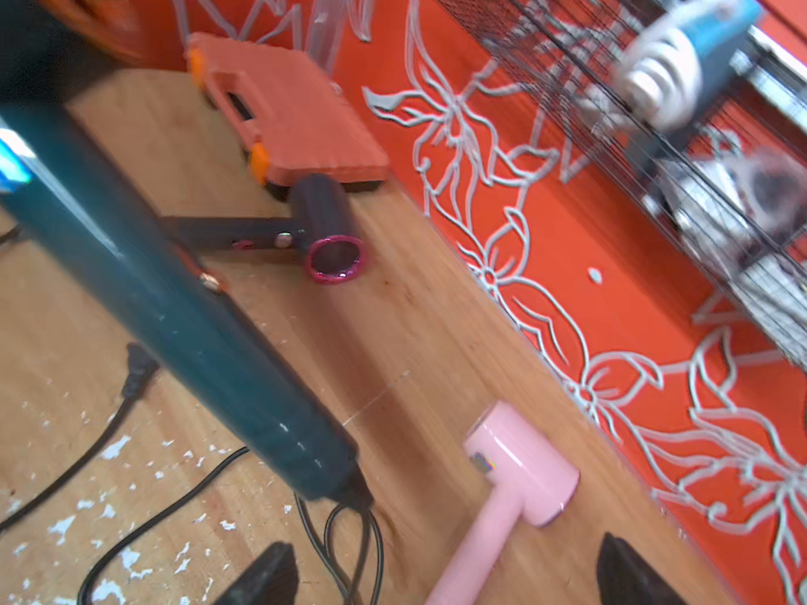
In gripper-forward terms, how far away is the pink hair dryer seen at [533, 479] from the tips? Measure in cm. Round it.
23 centimeters from the fingertips.

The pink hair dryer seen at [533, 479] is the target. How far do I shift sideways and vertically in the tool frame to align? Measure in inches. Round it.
The gripper should go 3 inches to the right and 8 inches down.

